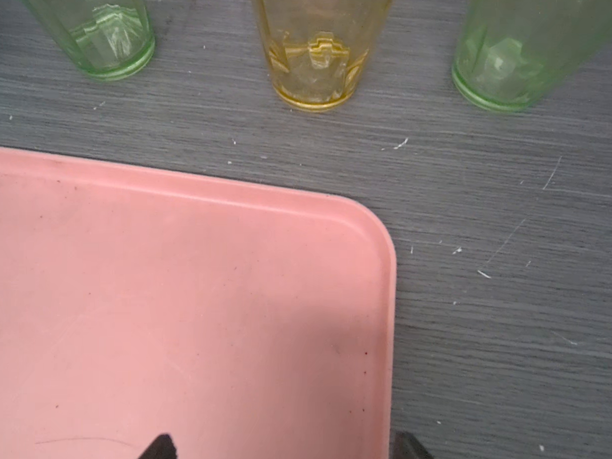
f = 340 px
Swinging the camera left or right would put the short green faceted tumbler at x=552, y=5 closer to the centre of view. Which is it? right
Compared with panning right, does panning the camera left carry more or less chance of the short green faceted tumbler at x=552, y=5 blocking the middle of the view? less
